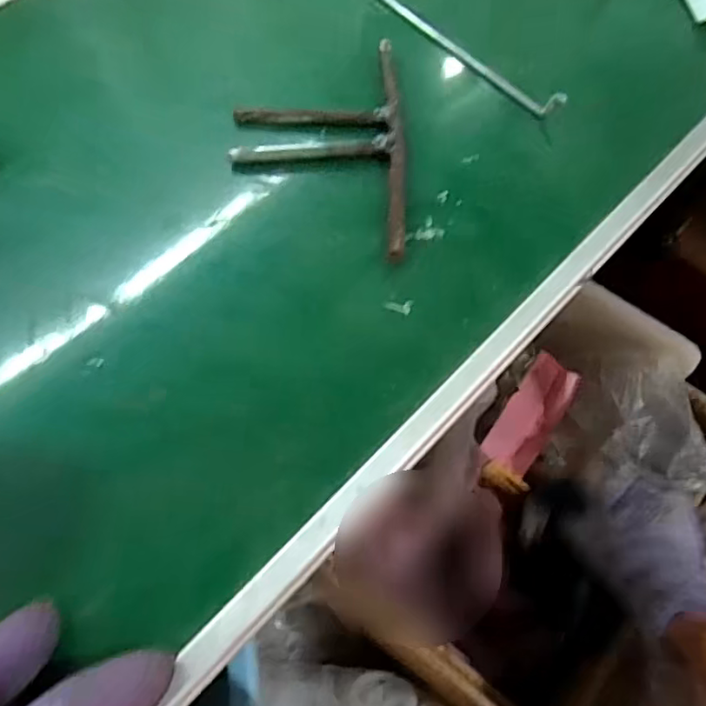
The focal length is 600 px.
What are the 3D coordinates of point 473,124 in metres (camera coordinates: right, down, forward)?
(0.057, -0.108, 0.285)

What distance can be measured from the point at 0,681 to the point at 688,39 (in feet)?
1.34

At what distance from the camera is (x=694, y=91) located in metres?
0.30

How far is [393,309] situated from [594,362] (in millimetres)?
396

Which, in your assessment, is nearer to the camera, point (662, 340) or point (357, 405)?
point (357, 405)

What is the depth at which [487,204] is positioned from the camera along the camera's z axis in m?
0.26

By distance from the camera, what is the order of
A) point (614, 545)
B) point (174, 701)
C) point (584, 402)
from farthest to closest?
point (584, 402)
point (614, 545)
point (174, 701)

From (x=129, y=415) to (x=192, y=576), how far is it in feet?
0.19

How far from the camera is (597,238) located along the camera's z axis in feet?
0.82

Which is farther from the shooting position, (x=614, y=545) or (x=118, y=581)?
(x=614, y=545)

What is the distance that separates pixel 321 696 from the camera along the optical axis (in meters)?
0.50

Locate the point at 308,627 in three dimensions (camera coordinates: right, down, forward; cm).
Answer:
(-4.6, 27.9, 61.3)

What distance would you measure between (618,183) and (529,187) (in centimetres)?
3.9

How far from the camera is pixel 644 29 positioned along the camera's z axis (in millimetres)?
334

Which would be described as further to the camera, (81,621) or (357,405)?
(357,405)

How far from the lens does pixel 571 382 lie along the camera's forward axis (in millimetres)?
593

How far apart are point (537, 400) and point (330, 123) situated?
424 millimetres

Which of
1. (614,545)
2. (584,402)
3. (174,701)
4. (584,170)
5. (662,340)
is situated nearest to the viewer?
(174,701)

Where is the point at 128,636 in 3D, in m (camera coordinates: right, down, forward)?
(-0.068, 0.086, 0.183)

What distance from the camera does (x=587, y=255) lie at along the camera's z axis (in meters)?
0.25

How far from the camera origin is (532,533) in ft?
1.74

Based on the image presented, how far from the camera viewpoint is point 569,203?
26.1 centimetres

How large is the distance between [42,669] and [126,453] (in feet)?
0.21
